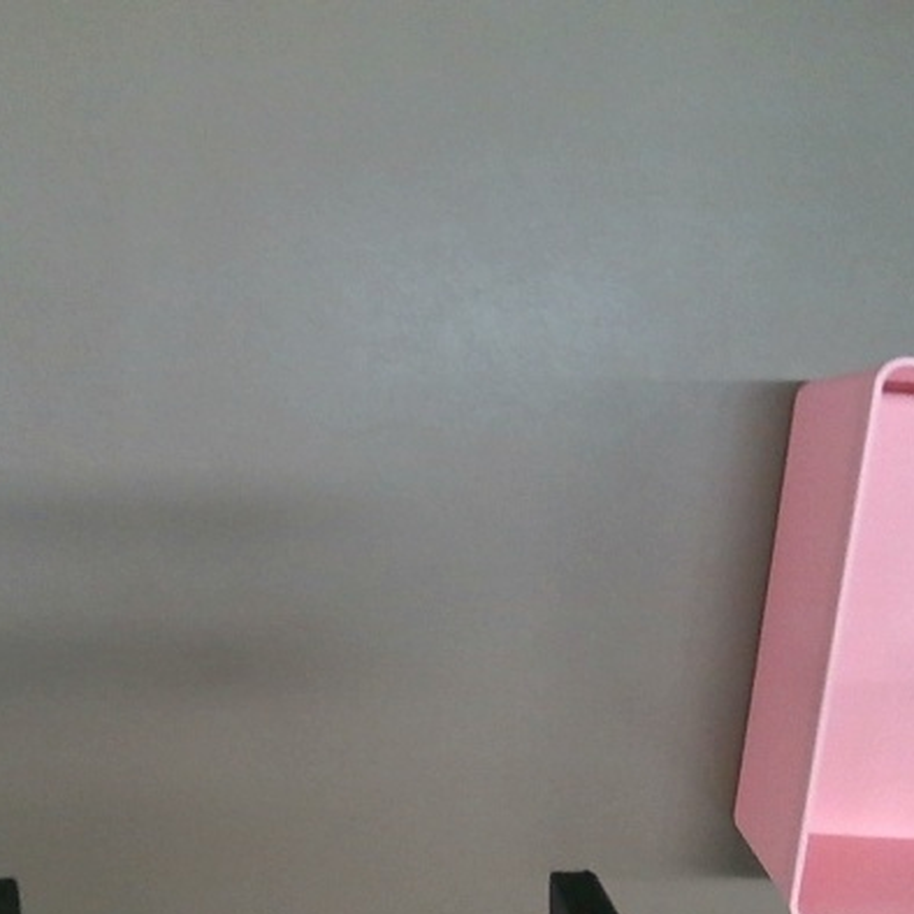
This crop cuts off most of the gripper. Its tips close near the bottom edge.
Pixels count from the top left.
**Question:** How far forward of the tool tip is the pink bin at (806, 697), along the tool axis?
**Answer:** About 34.2cm.

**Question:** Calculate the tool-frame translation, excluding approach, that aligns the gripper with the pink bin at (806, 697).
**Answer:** Right by 27.6cm, then down by 5.9cm.

